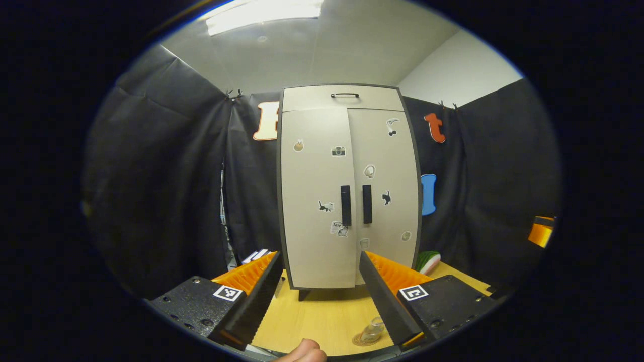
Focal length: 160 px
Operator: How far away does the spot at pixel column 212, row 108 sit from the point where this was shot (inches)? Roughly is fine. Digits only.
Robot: 27
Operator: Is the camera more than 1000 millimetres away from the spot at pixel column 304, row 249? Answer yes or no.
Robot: no
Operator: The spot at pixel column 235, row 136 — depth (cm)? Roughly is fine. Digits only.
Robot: 86
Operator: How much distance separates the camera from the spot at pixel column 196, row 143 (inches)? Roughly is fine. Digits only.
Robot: 24
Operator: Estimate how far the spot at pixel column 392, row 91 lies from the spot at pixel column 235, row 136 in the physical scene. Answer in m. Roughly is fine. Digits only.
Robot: 0.91
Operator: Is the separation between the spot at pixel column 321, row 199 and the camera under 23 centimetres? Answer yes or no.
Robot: no
